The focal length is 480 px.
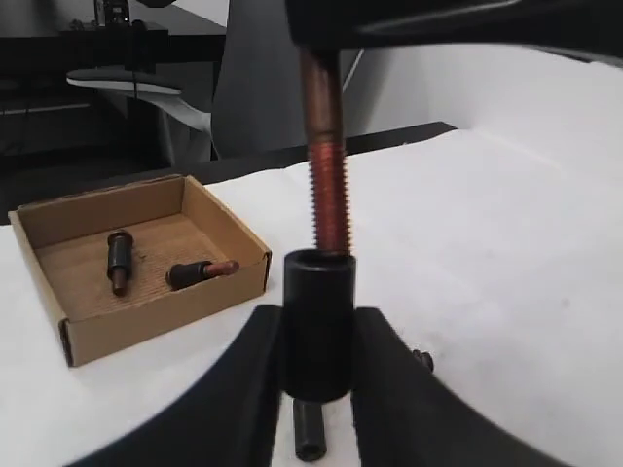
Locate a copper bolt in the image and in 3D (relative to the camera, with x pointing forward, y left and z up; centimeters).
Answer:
(326,186), at (11.8, -0.3, 0.6)

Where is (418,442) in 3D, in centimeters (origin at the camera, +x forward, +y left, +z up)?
(6.4, -1.4, -3.0)

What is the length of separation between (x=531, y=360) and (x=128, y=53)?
3.744ft

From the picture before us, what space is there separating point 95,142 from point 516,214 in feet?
6.453

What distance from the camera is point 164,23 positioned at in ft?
4.421

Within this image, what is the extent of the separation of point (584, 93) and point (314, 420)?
623mm

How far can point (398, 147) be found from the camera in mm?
724

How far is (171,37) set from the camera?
124.1cm

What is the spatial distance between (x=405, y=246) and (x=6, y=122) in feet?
7.574

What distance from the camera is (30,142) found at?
6.710 ft

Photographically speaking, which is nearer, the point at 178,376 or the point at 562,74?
the point at 178,376

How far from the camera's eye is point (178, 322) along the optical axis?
0.351m

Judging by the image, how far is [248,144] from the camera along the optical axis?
1117 millimetres

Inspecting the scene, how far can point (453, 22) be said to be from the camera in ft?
0.306

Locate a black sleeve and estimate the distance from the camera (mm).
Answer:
[316,315], 113 mm

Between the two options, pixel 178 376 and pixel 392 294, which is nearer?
pixel 178 376

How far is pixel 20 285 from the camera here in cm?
37.4

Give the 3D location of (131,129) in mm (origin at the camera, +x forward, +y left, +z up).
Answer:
(2162, 808, 371)

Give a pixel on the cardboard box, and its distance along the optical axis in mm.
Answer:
(147, 322), 333 mm

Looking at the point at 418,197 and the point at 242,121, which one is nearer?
the point at 418,197
